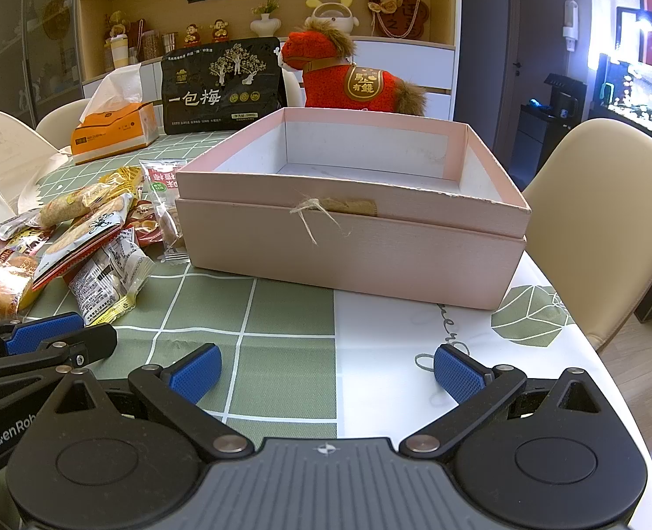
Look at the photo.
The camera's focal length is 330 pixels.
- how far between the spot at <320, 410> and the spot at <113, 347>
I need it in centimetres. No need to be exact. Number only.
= 12
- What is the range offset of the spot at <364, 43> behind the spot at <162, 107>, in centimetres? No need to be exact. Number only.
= 52
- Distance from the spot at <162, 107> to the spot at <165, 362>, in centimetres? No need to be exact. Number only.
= 58
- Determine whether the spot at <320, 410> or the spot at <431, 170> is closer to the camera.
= spot at <320, 410>
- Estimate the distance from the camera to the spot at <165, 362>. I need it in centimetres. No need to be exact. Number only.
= 15
